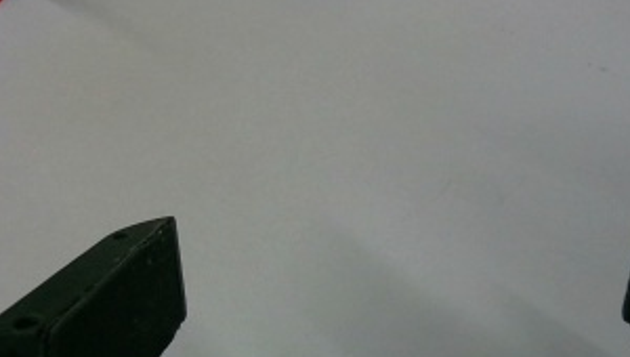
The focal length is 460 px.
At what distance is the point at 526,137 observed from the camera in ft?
0.515

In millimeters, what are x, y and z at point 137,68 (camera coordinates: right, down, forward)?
(-90, -56, 246)

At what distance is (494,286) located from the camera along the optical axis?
0.416 ft

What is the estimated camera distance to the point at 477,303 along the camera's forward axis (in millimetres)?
125

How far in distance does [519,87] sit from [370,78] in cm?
6.1

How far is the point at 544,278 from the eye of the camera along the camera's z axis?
0.408 ft

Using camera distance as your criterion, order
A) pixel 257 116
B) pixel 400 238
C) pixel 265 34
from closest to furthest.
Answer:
pixel 400 238 → pixel 257 116 → pixel 265 34

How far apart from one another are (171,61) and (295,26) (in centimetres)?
6.6

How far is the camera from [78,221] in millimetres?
186

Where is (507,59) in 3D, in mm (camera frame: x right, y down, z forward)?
(80, -49, 184)

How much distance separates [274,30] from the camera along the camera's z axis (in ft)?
0.781

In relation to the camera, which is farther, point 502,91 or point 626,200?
point 502,91

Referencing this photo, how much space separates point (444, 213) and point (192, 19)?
189mm

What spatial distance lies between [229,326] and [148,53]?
0.169 m

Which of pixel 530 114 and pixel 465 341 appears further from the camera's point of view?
pixel 530 114

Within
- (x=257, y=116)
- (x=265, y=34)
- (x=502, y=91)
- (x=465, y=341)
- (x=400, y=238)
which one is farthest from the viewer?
(x=265, y=34)

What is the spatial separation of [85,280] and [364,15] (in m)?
0.193

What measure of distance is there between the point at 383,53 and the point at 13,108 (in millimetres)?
190

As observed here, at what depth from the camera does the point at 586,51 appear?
0.575 feet

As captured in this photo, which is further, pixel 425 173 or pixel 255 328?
pixel 425 173

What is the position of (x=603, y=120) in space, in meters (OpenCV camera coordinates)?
(0.102, -0.021, 0.153)

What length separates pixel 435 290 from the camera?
13.1cm

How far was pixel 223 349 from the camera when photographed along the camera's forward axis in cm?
13.7
